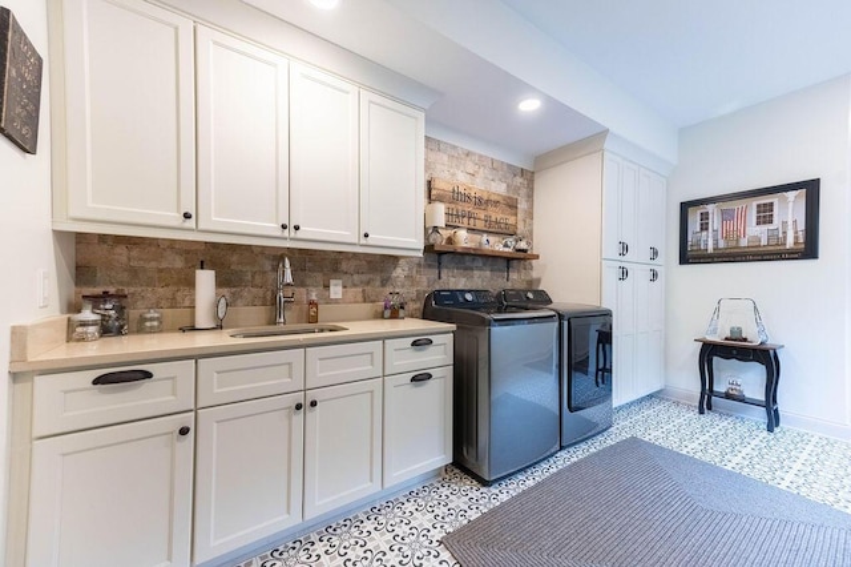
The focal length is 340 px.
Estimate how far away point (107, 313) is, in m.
1.517
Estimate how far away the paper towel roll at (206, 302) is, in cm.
171.1
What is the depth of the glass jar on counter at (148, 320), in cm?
163.5
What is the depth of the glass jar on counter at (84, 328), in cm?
135.7
